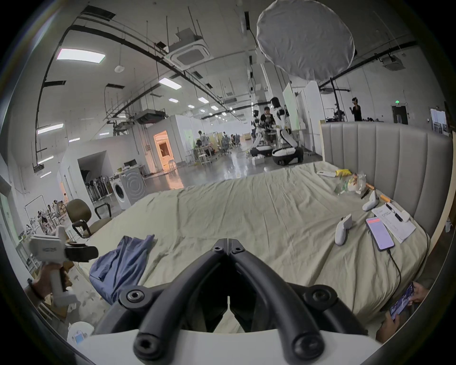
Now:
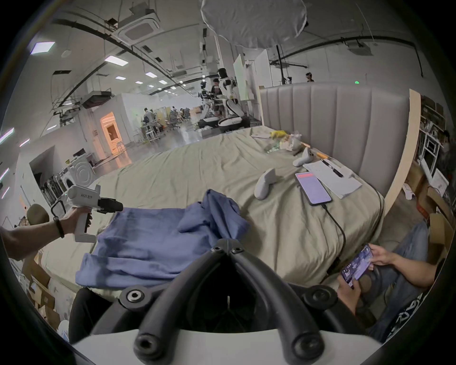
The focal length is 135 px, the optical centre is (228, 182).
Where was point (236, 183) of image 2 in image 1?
[315, 227]
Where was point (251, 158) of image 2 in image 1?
[323, 199]
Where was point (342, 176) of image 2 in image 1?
[402, 220]
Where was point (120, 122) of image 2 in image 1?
[173, 142]
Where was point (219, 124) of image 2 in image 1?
[273, 154]
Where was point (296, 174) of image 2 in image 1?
[367, 220]
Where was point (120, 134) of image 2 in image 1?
[172, 152]
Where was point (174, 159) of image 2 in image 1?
[241, 191]
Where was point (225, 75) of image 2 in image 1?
[278, 105]
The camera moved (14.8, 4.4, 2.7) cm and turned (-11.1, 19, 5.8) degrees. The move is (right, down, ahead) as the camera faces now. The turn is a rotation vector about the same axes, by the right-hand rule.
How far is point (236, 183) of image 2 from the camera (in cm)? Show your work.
Match in image 1: (315, 227)
Lens distortion: too large to triangulate
Estimated depth ~ 49.3 cm
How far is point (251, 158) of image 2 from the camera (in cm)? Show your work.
Match in image 1: (323, 199)
Lens distortion: too large to triangulate
Estimated depth ~ 63.8 cm
